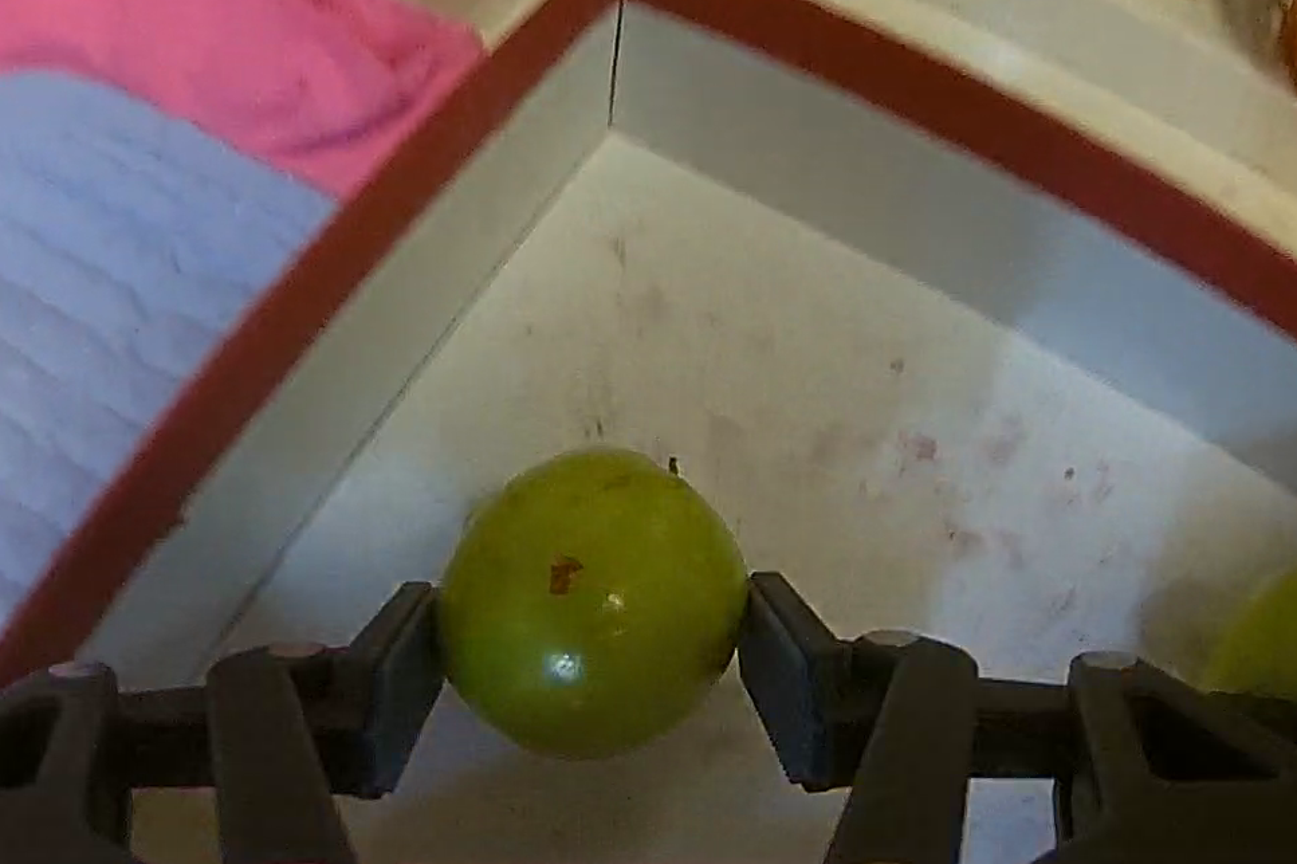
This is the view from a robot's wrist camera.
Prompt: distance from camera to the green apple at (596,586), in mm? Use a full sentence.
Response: Measured from the camera, the green apple at (596,586) is 126 millimetres away.

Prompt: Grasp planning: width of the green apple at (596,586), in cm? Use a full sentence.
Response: The width across the green apple at (596,586) works out to 4.3 centimetres.

